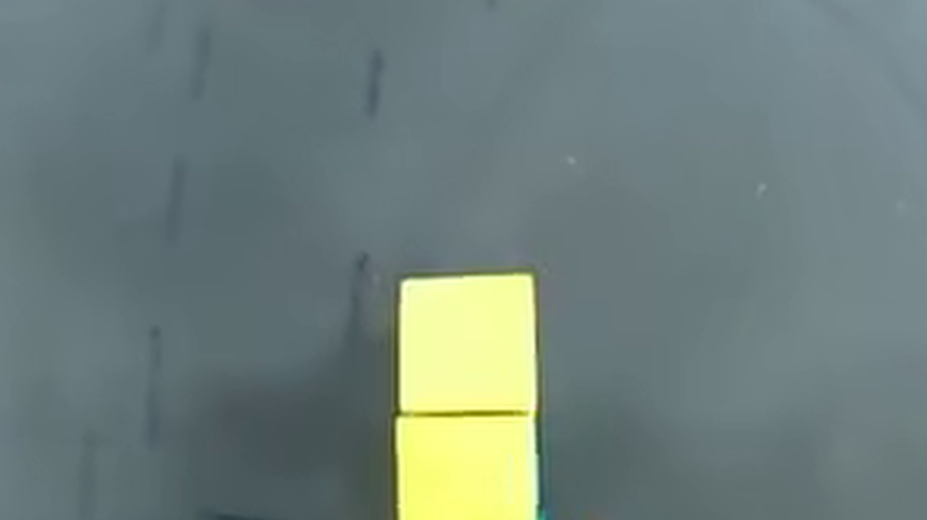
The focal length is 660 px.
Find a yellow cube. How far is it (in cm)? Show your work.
Position in the image: (468, 327)
Opposite edges: (468, 277), (468, 411)
Span in pixels = 411 - 277 = 134 px
Actual span ≈ 3.0 cm
Distance from the camera = focal length × actual span / span in pixels = 660 × 3.0 / 134 = 14.8 cm
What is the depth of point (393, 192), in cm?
24.7
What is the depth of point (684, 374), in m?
0.231
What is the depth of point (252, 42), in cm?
26.3
